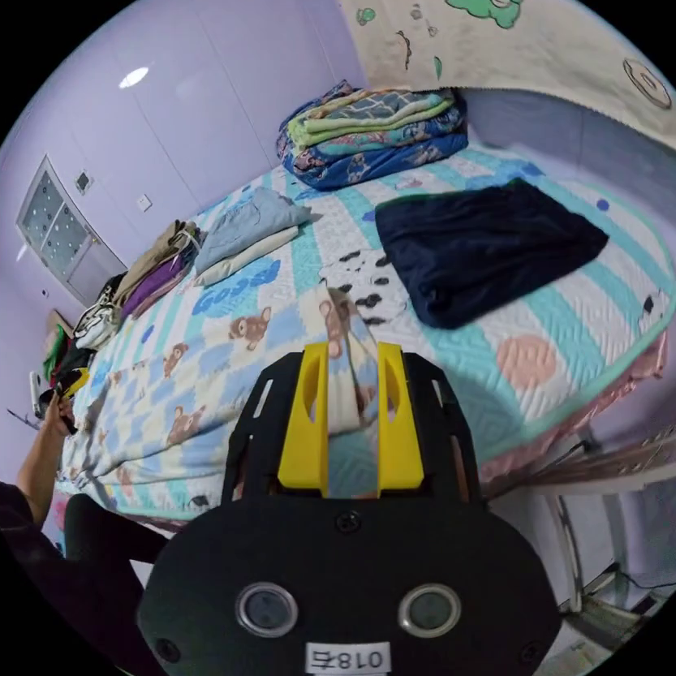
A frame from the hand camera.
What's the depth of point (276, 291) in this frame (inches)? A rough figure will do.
17 inches
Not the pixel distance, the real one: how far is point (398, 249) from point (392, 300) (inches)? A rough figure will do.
4 inches
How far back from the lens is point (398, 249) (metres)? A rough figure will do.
0.36 metres
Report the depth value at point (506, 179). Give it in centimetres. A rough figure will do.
40 centimetres
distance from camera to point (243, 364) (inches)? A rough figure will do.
14 inches
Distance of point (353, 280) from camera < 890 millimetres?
yes
